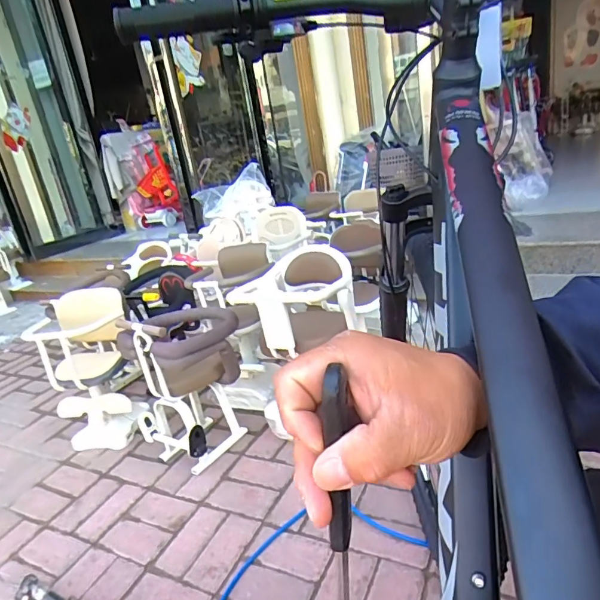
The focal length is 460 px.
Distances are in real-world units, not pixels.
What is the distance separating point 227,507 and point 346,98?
1.702 m

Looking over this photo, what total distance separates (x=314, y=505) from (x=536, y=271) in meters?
2.190

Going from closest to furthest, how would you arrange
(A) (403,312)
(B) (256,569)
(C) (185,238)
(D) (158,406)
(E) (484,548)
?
(E) (484,548) < (A) (403,312) < (B) (256,569) < (D) (158,406) < (C) (185,238)

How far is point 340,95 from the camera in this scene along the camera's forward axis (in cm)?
200.1

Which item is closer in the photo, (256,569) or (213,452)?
(256,569)

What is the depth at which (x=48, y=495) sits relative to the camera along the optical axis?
1.311 metres

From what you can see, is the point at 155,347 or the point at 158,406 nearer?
the point at 155,347

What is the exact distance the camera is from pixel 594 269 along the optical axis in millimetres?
2186

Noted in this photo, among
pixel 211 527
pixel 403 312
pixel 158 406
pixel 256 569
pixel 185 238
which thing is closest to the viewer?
pixel 403 312

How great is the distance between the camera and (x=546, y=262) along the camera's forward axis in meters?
2.071

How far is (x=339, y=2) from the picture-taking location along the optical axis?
0.441m

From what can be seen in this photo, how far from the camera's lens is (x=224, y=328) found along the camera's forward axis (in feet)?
4.035

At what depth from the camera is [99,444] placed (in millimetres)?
1471

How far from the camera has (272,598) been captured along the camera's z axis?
3.058 feet

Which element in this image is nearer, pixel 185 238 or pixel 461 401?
pixel 461 401

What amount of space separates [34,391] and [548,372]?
2.083 metres

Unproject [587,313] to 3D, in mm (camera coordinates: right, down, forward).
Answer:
(186, 9, 297)

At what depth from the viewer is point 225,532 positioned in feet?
3.613

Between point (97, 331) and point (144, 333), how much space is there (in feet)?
1.192

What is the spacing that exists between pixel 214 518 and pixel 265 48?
3.470 ft

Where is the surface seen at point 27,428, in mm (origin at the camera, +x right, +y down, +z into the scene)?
(-981, 463, 1644)

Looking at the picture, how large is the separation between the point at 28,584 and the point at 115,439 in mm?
493

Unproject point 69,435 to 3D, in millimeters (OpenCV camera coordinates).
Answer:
(-788, 463, 1565)
